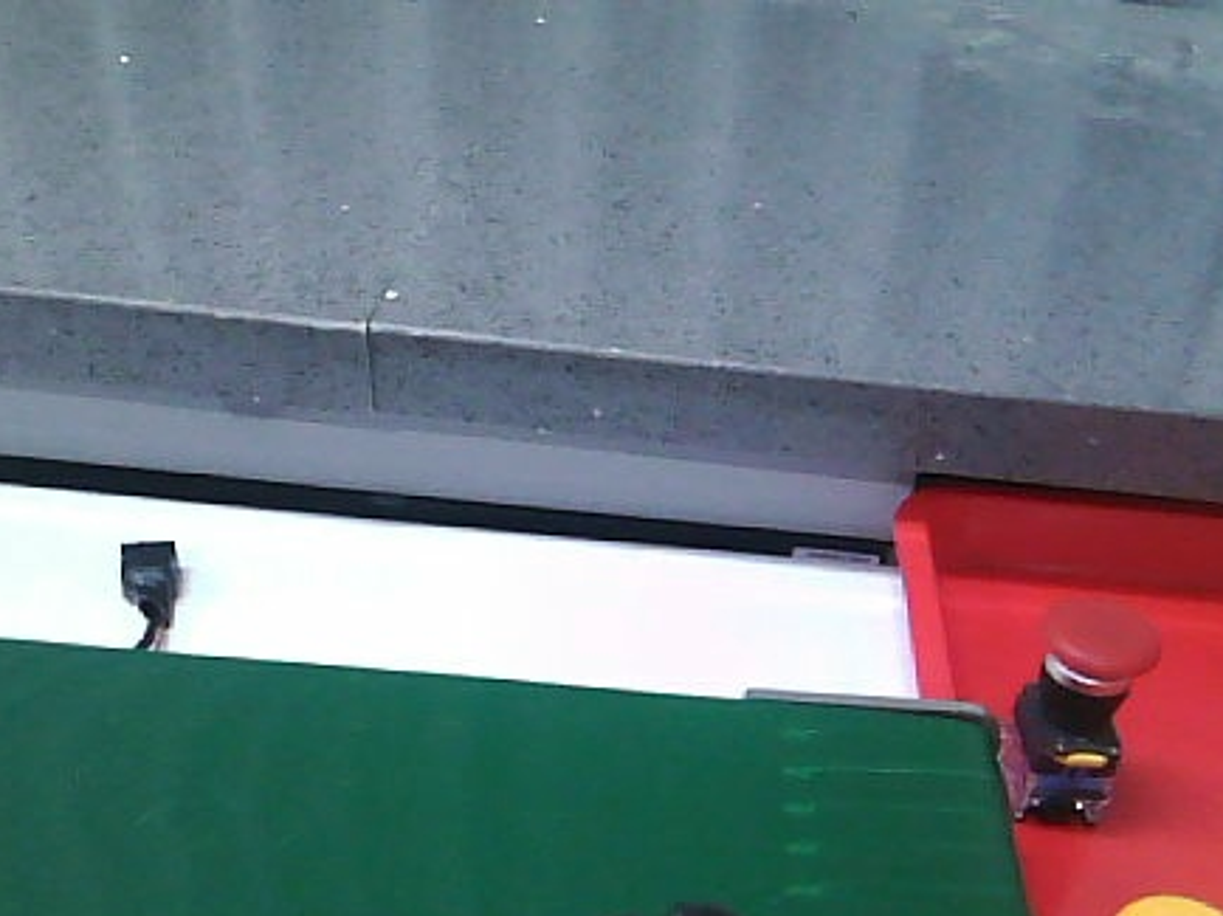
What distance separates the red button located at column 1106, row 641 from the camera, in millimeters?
Maybe 447mm.

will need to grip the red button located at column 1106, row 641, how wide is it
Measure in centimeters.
Close to 3.6cm.

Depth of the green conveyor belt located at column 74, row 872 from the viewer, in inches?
The green conveyor belt located at column 74, row 872 sits about 13.9in away.

